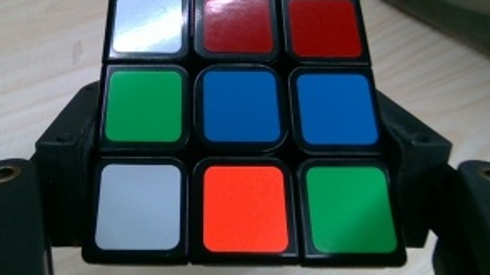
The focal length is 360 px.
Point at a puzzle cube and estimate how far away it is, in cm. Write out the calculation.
Pixel: (240, 125)
Endpoints: (99, 125), (382, 130)
Apparent size = √((382 − 99)² + (130 − 125)²) = 283 px
True size ≈ 6.0 cm
Depth = focal length × true size ÷ apparent size = 360 × 6.0 ÷ 283 = 7.6 cm
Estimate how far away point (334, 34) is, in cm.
8.5
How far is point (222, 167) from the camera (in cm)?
7.2
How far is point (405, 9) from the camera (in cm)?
25.0
